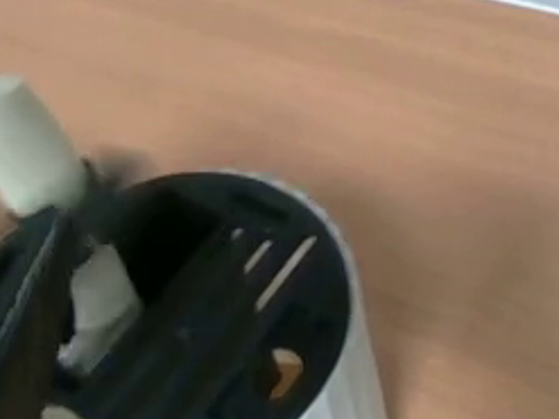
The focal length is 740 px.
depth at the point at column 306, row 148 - 0.632 meters.
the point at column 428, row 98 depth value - 0.644 meters.
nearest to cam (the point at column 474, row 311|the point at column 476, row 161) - The point at column 474, row 311.
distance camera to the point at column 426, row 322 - 0.504 meters.
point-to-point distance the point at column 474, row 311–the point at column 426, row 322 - 0.034 meters.
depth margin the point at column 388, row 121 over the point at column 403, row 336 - 0.138 meters.
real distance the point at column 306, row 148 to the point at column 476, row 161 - 0.141 meters.
